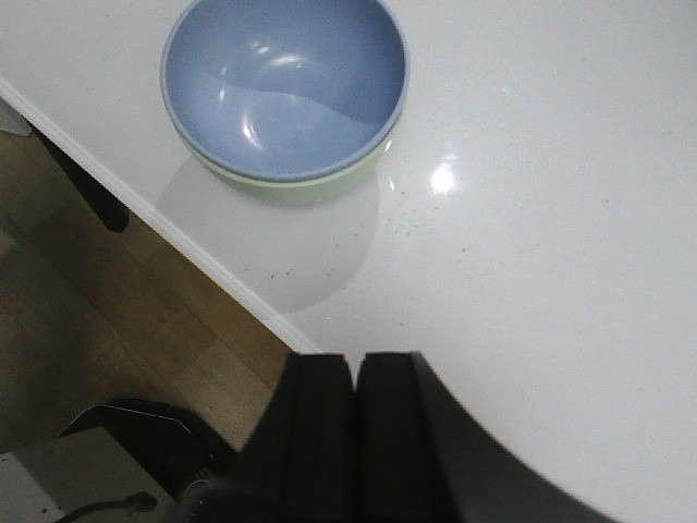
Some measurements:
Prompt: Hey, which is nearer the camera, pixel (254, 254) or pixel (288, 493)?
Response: pixel (288, 493)

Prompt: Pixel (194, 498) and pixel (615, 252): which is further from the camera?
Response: pixel (615, 252)

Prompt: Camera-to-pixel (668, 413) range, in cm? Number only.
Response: 29.0

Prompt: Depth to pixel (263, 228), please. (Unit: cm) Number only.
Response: 33.7

